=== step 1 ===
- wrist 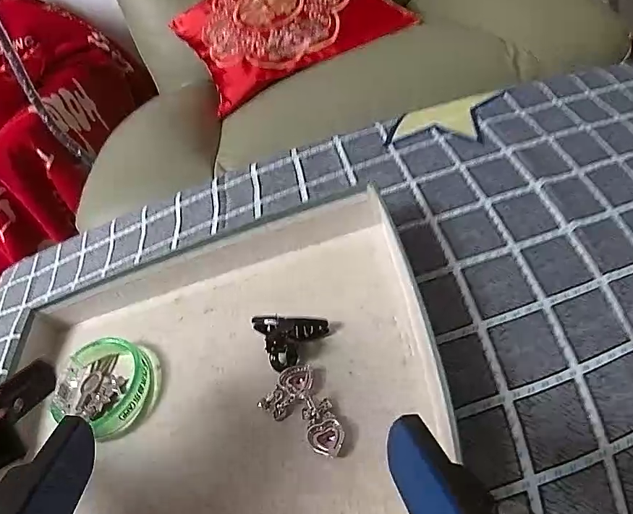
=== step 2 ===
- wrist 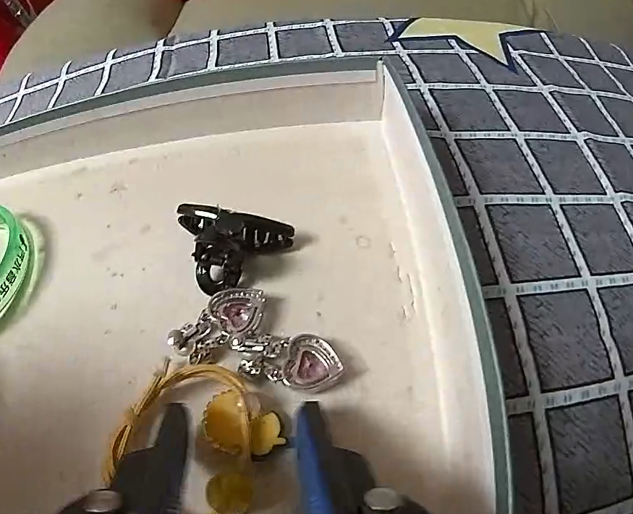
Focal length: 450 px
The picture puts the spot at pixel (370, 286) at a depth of 0.16m.
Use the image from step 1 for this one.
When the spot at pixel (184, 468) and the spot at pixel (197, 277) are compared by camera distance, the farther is the spot at pixel (197, 277).
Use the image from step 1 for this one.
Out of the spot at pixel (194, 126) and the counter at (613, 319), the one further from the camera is the spot at pixel (194, 126).
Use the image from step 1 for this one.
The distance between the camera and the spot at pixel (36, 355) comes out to 0.30m.
